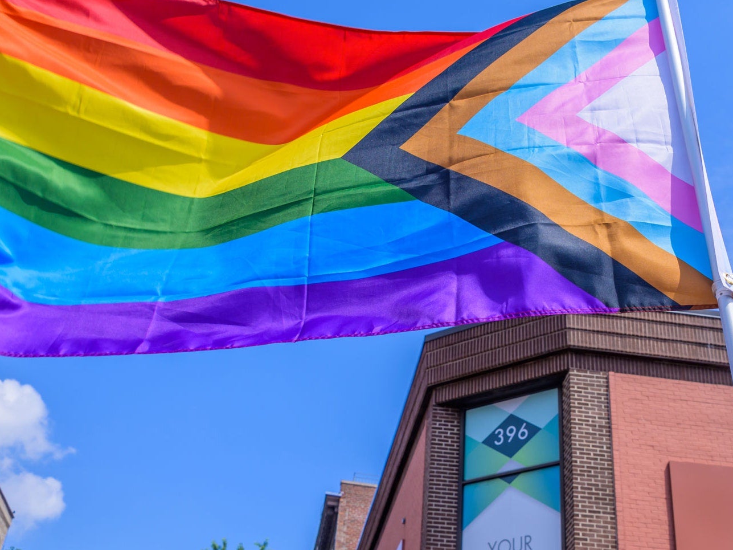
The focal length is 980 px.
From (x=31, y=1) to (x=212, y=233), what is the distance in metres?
2.73

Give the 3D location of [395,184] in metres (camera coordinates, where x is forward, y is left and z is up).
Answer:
(7.65, -0.23, 0.71)

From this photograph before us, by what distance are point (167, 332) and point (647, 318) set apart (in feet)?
41.7

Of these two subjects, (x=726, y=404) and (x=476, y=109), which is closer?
(x=476, y=109)

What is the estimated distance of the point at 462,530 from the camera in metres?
17.6

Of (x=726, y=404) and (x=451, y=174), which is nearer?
(x=451, y=174)

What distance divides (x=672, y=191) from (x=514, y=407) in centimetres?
1172

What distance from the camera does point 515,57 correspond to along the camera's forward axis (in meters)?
7.98

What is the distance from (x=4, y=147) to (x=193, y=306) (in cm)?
227

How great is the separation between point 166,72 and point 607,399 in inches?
440

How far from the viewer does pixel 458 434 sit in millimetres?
18664

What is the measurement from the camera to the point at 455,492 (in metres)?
18.0

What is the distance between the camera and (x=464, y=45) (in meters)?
8.23

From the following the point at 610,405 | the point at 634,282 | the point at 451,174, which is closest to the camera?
the point at 634,282

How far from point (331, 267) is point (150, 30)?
9.45 ft

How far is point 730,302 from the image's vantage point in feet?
19.0

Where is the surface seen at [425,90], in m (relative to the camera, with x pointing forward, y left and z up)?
(8.15, -0.49, 1.54)

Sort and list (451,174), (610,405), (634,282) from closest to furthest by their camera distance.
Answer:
(634,282), (451,174), (610,405)

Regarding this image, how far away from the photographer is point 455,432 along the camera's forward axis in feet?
61.3

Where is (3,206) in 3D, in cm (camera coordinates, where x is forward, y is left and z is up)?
(784, 290, 55)

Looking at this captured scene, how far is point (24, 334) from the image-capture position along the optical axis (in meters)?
7.11

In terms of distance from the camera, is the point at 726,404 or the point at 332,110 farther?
the point at 726,404

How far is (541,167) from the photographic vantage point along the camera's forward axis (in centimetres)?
731
